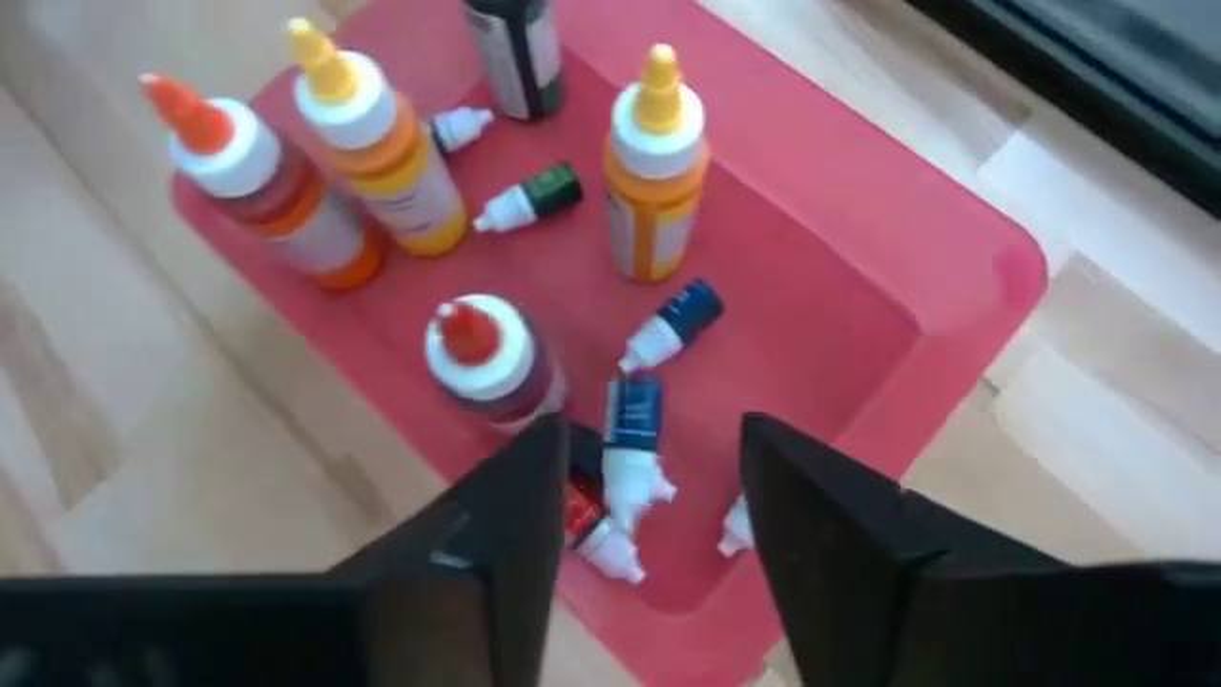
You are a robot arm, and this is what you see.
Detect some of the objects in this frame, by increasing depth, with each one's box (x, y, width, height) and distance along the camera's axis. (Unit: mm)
bottle with red cap: [424, 294, 143, 139]; 162 mm
yellow paint bottle: [605, 44, 105, 237]; 184 mm
bottle with red cap: [139, 74, 243, 216]; 193 mm
yellow paint bottle: [288, 19, 179, 237]; 198 mm
black bottle: [464, 0, 99, 120]; 245 mm
red plastic tray: [174, 0, 871, 687]; 265 mm
black plastic object: [906, 0, 315, 216]; 268 mm

